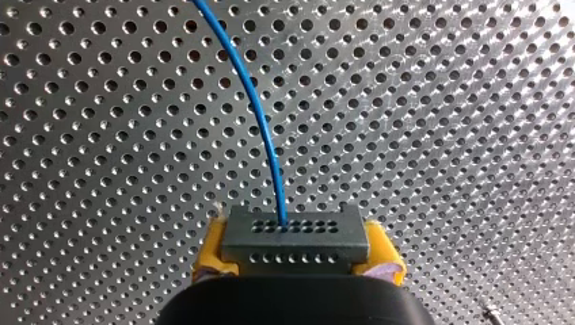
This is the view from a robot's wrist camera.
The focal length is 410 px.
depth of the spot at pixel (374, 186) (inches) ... 14.6
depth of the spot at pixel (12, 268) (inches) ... 14.4
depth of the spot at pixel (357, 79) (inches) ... 12.6
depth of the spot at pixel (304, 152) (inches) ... 13.6
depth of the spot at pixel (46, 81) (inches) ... 11.3
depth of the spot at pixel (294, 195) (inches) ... 14.4
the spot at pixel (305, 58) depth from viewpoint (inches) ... 12.0
